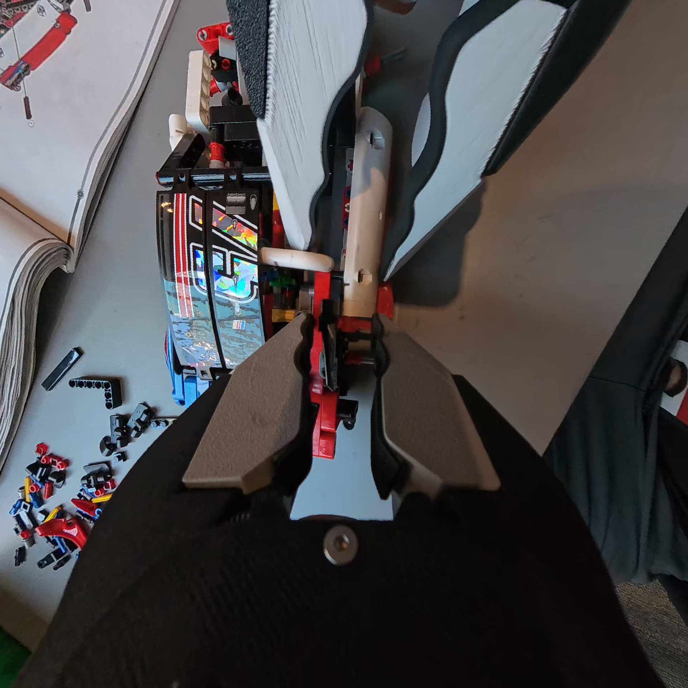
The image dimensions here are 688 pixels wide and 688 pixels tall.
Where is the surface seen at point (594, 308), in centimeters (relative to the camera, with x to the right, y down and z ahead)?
(14.8, -2.1, 17.0)

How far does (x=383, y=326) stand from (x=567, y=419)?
0.280 m

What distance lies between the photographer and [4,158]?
0.212 meters

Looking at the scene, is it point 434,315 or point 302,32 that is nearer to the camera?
point 302,32

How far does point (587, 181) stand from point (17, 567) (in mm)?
555

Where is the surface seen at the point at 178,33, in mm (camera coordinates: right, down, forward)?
(-108, -204, 190)

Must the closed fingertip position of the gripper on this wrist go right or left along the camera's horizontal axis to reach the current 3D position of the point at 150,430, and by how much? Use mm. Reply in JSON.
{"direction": "left", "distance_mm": 156}

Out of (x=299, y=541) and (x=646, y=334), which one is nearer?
(x=299, y=541)

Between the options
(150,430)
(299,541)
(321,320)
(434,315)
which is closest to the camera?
(299,541)

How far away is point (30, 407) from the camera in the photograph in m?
0.250

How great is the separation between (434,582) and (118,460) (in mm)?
284

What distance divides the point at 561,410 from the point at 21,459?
43.6 cm

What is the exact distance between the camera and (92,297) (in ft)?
0.742

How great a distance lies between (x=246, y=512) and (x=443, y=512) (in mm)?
44

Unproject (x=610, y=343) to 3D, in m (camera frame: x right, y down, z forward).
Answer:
(0.240, 0.000, 0.259)

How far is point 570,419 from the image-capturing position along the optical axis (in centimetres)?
28.7

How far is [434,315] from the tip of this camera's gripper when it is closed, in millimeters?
68

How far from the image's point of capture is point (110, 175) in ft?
0.691

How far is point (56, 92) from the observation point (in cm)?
20.1

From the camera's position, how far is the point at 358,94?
141mm

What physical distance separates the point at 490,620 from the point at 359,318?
122 mm

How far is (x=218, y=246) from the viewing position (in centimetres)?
12.9

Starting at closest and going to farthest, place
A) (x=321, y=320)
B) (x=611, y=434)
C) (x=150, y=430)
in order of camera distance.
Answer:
(x=321, y=320) < (x=150, y=430) < (x=611, y=434)

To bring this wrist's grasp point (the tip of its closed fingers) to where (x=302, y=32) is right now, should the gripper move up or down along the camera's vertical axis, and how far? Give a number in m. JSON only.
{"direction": "up", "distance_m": 0.066}

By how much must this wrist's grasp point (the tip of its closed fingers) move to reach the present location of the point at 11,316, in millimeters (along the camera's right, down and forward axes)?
(-240, -5, 56)

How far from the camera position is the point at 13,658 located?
27.5cm

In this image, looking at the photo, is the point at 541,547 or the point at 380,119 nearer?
the point at 541,547
